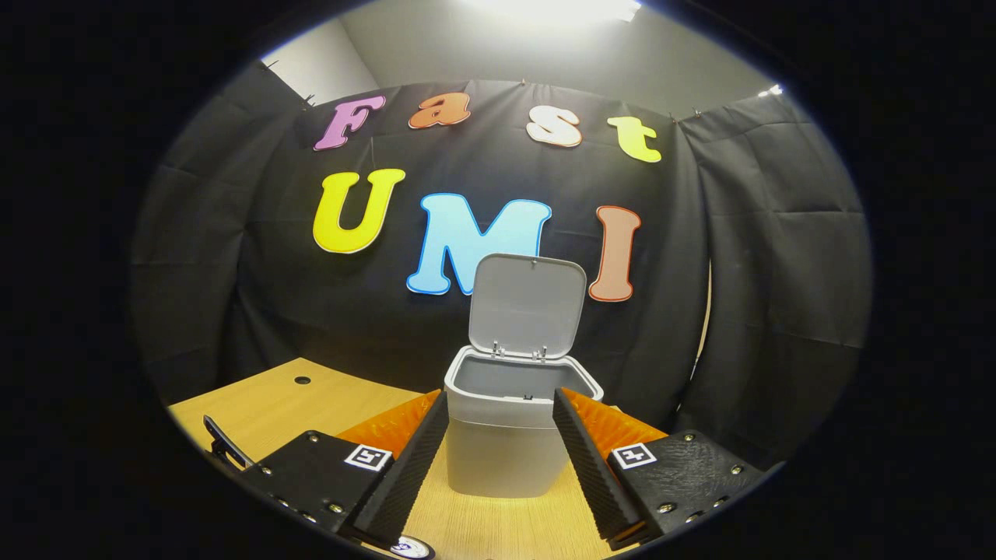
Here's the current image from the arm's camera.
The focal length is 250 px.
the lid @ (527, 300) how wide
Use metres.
0.199 metres
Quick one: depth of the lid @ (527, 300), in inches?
17.0 inches
